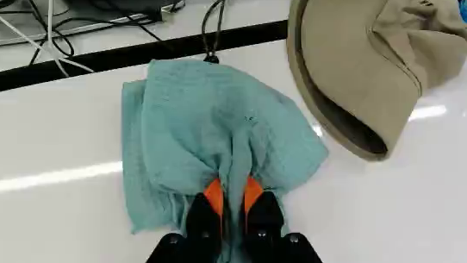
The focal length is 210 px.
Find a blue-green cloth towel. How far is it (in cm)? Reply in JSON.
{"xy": [202, 122], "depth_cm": 17.7}
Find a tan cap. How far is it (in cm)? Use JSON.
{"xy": [377, 35], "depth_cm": 23.7}
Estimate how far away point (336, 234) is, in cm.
19.8
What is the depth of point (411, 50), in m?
0.219
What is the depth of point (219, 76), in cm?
18.4
